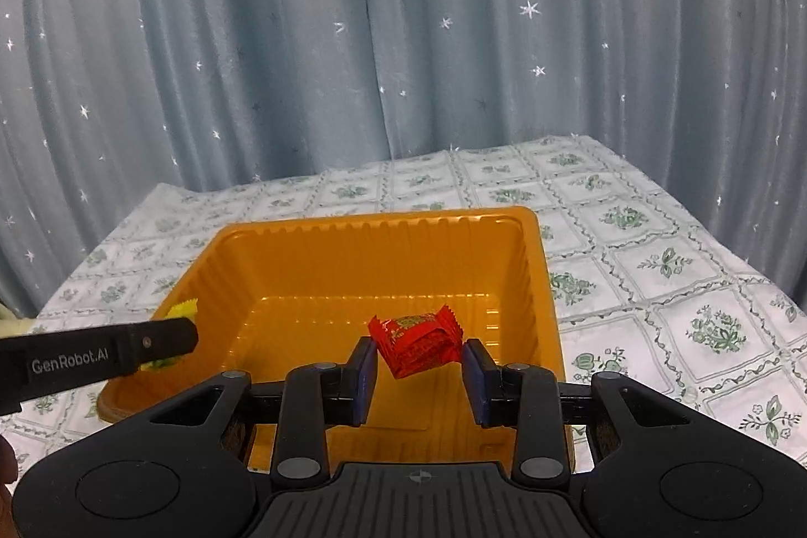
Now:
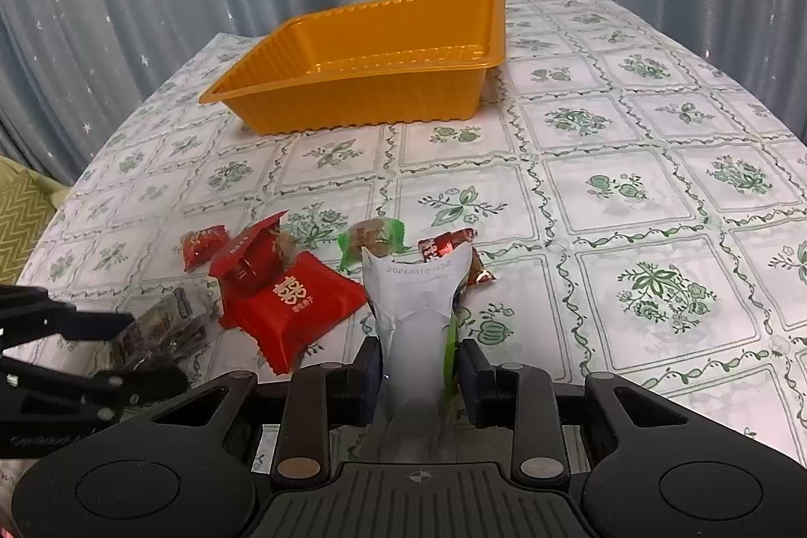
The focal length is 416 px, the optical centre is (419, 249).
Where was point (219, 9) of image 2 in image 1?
[162, 152]
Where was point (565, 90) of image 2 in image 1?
hidden
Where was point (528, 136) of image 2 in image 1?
hidden
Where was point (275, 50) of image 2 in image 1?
[204, 290]
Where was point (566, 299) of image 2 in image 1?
out of view
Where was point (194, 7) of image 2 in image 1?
[136, 145]
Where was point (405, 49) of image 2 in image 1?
[386, 293]
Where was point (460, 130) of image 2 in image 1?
hidden
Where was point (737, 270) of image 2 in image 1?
out of view
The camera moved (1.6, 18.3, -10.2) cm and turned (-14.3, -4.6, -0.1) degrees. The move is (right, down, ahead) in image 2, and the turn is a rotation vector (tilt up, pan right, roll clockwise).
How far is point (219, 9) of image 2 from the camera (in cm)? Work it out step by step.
Match in image 1: (162, 152)
Lens distortion: too large to triangulate
Estimated depth ≈ 70.8 cm
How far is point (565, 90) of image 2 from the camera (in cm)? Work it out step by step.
Match in image 1: hidden, so can't triangulate
Estimated depth ≈ 33.4 cm
